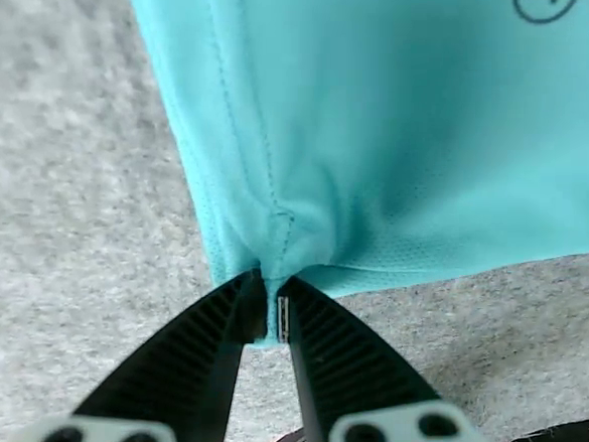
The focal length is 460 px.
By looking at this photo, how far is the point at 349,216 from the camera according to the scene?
0.135 m

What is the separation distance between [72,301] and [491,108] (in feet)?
0.456

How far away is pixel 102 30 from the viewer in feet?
0.306

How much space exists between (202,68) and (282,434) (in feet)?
0.656

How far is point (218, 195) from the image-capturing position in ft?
0.397

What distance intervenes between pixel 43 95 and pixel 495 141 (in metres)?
0.112

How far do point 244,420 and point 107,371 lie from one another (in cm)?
7.5

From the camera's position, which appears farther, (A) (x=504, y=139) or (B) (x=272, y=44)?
(A) (x=504, y=139)

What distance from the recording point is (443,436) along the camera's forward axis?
0.247 ft

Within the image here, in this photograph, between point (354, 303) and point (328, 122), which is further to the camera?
point (354, 303)

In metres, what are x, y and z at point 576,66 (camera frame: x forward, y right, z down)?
(0.110, 0.067, -0.037)

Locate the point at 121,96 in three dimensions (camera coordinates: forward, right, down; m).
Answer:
(0.103, -0.040, -0.029)

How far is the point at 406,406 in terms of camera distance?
0.081m

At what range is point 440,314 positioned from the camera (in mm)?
182

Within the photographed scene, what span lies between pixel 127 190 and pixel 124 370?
0.051 m

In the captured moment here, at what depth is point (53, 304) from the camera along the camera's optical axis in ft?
0.493

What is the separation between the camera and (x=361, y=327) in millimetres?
104

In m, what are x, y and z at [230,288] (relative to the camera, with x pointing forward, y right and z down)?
(0.121, -0.017, 0.018)

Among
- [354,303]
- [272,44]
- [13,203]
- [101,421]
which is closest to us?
[101,421]

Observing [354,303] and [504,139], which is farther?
[354,303]

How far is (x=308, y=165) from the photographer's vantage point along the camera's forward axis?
0.396 feet

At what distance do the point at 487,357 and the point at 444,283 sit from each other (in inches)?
2.59

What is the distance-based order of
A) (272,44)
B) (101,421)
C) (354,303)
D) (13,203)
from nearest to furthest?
(101,421) → (272,44) → (13,203) → (354,303)
